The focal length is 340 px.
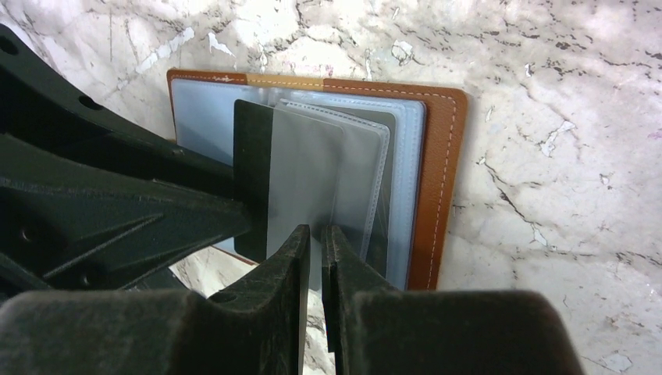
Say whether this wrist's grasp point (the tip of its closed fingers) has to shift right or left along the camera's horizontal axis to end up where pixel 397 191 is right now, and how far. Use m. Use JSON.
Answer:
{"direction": "right", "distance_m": 0.032}

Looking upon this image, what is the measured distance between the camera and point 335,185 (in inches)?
5.69

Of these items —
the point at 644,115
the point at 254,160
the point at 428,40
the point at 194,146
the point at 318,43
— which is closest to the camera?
the point at 644,115

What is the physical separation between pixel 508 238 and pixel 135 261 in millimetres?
148

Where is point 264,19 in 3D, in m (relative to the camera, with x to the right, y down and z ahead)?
(-0.031, -0.076, 0.150)

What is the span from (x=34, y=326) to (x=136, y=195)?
0.103 meters

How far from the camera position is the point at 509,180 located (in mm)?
116

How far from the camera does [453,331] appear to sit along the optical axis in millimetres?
31

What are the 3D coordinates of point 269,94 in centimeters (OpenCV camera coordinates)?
(-2.9, -4.4, 15.4)

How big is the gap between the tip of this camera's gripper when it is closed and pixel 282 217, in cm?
2.2

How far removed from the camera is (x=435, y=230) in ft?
0.434

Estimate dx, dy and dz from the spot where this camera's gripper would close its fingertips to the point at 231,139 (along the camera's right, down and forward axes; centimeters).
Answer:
(-4.5, -4.4, 2.2)

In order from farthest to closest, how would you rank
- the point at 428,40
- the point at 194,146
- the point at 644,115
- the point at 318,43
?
the point at 194,146 > the point at 318,43 > the point at 428,40 > the point at 644,115

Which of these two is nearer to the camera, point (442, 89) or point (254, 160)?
point (442, 89)

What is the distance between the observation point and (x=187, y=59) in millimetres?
184

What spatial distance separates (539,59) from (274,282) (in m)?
0.101

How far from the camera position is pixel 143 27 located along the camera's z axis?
7.71 inches

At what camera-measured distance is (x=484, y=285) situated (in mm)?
131

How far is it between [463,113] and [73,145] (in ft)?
0.523

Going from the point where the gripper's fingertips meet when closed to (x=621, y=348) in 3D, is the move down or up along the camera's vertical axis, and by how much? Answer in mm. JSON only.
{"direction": "down", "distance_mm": 34}

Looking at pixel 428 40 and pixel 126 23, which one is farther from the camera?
pixel 126 23

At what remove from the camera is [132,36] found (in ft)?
0.670

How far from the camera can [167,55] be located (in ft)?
0.629

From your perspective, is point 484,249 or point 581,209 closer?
point 581,209

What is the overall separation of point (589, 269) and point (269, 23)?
156 millimetres

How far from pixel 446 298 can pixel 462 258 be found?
0.352ft

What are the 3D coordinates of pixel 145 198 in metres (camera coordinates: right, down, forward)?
(-0.070, 0.003, 0.125)
